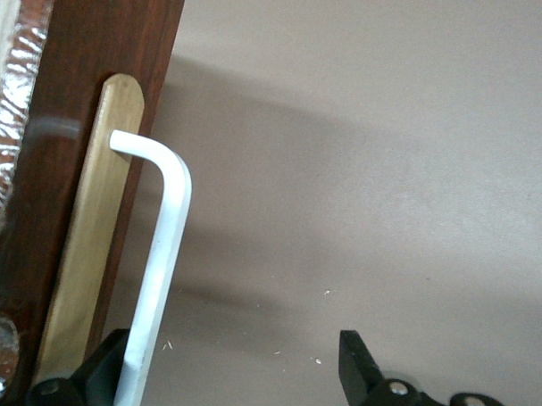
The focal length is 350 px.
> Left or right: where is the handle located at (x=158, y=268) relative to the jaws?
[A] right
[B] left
[B] left
